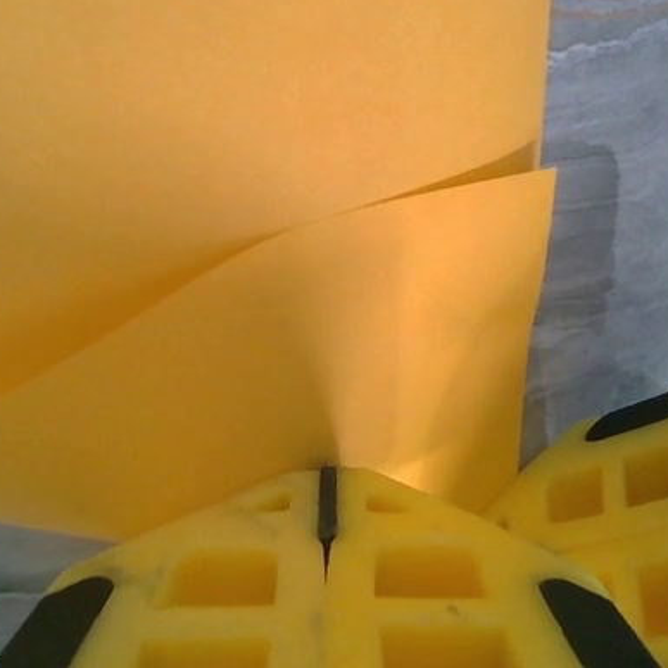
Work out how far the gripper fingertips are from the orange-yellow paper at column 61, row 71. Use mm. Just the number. 65
